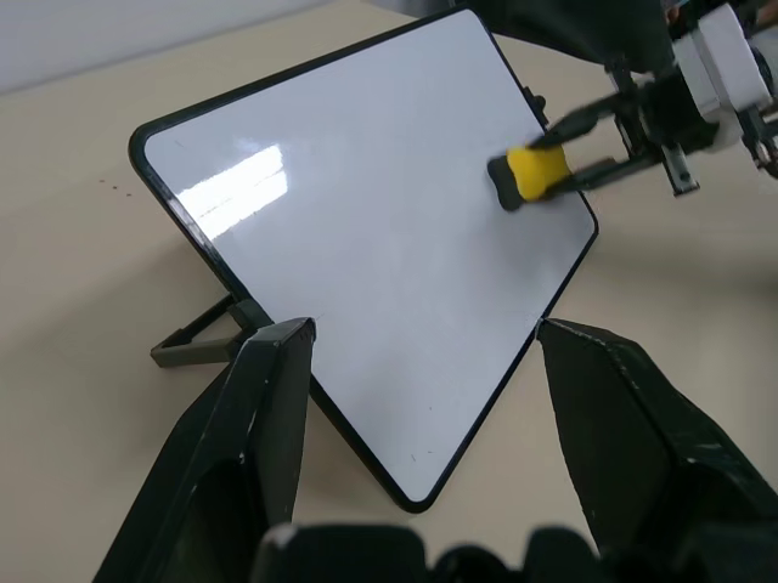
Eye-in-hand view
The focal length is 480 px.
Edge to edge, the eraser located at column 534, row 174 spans 0.03 m.
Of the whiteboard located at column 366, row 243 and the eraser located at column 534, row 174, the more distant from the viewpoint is the eraser.
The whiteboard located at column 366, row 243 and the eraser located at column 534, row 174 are 0.13 m apart.
